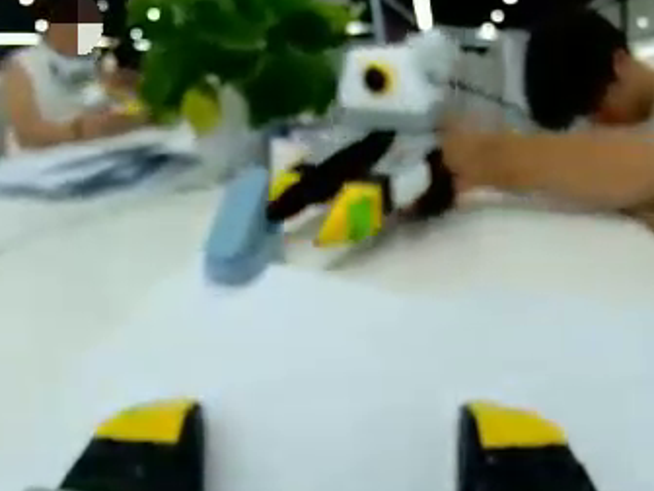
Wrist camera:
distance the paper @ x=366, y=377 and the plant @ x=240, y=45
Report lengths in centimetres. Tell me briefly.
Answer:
34.8 cm
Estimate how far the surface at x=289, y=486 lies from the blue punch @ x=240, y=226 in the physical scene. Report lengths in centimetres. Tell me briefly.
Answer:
They're about 12.7 cm apart.
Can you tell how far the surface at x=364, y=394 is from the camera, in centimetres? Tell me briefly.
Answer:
About 13.8 cm from the camera.
